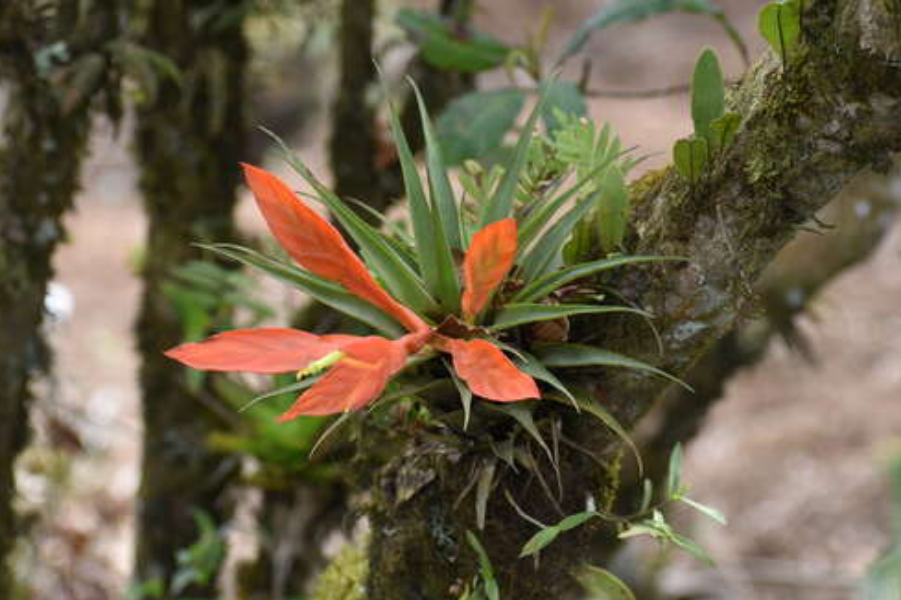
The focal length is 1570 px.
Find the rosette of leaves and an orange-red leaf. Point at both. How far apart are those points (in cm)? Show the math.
Rosette of leaves: at (426, 288), depth ~ 108.5 cm
Orange-red leaf: at (258, 350), depth ~ 102.5 cm
Gap in the image plane ~ 11.6 cm
Depth gap = 108.5 - 102.5 = 6.0 cm
Total distance = sqrt(gap in the image plane**2 + depth gap**2) = sqrt(11.6**2 + 6.0**2) = 13.1 cm
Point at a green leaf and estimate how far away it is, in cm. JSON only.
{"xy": [426, 227], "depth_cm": 107.2}
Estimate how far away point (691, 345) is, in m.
1.113
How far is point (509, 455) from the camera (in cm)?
108.8
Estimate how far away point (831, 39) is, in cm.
102.0
